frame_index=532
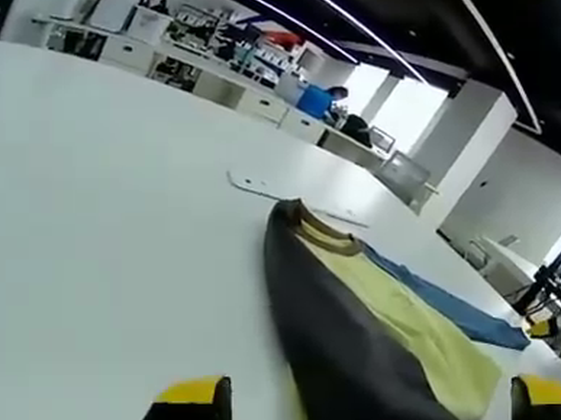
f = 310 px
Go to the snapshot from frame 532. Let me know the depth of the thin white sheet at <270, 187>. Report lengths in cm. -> 50.7
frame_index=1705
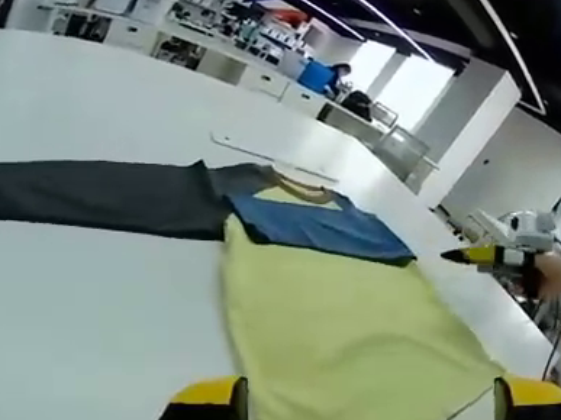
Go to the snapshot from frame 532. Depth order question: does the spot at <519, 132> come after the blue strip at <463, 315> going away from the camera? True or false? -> true
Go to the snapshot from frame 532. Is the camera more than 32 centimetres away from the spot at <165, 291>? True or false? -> false
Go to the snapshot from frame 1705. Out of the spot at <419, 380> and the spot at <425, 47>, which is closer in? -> spot at <419, 380>
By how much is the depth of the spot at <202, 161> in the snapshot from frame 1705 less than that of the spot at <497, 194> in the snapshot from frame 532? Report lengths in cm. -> 368.7
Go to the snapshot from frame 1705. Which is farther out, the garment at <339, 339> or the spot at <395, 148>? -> spot at <395, 148>
